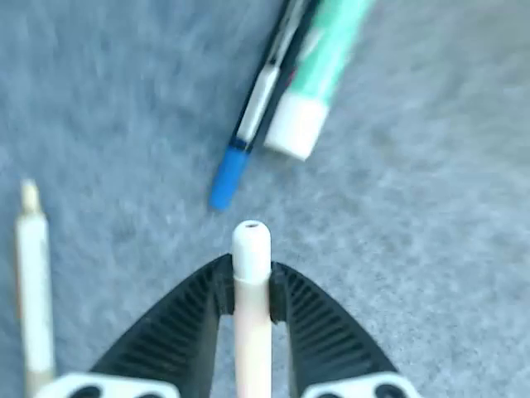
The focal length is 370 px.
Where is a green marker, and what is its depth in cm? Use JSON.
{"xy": [302, 111], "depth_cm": 15.5}
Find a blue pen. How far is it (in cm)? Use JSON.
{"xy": [233, 165], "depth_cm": 16.0}
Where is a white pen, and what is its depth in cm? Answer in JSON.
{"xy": [34, 289], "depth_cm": 15.9}
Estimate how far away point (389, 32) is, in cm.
16.5
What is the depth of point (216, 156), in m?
0.166
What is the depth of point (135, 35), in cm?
15.7
